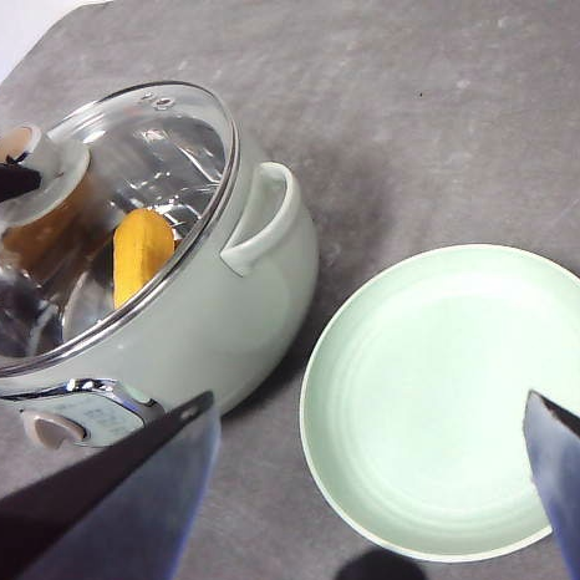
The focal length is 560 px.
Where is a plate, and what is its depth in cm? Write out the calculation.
Location: (462, 398)
Edges: (358, 533), (562, 267)
Apparent size = sqrt((562 - 358)^2 + (533 - 267)^2) = 335 px
True size ≈ 19.9 cm
Depth = focal length * true size / apparent size = 560 * 19.9 / 335 = 33.3 cm
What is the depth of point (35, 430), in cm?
33.4
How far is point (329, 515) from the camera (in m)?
0.35
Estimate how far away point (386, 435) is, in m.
0.36
